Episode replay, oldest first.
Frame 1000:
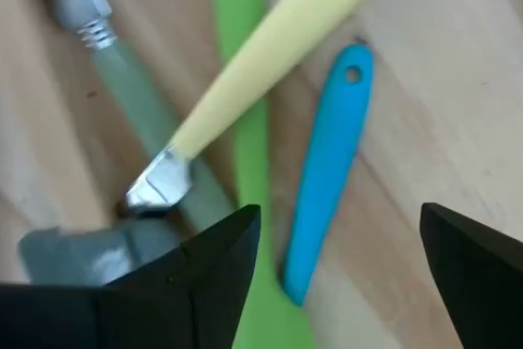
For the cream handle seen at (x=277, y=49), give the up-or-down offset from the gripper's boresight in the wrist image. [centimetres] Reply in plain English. Offset is 4.9cm up.
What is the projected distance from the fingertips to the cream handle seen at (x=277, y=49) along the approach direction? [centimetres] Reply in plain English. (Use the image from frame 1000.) Around 0.9cm forward.
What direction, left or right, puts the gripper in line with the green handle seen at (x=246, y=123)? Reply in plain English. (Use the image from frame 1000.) Left.
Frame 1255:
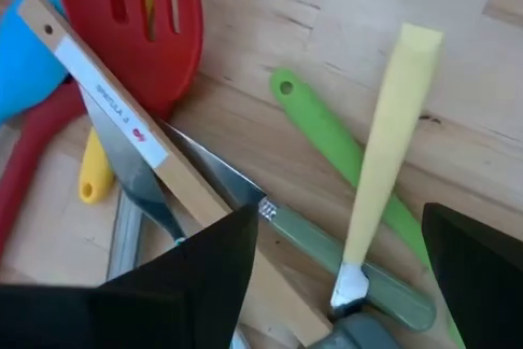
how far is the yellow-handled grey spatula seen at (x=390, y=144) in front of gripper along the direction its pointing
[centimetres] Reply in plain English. I'd say 4.7cm.
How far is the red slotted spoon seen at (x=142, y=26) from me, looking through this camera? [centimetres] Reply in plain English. I'd estimate 17.2cm.
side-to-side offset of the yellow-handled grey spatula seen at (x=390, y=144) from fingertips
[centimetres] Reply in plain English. I'd say 2.4cm right.
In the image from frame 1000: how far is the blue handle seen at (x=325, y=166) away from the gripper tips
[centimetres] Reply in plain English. That's about 2.8cm.
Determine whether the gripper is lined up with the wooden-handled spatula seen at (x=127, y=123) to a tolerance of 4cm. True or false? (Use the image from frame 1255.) false
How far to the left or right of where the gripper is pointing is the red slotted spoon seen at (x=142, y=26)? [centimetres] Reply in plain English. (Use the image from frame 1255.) That's 9.3cm left.
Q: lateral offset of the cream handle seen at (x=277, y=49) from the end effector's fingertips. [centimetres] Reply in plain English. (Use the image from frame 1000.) Roughly 2.0cm left.
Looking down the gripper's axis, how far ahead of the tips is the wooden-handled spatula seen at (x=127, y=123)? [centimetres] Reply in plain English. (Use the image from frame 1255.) About 6.6cm along the axis.
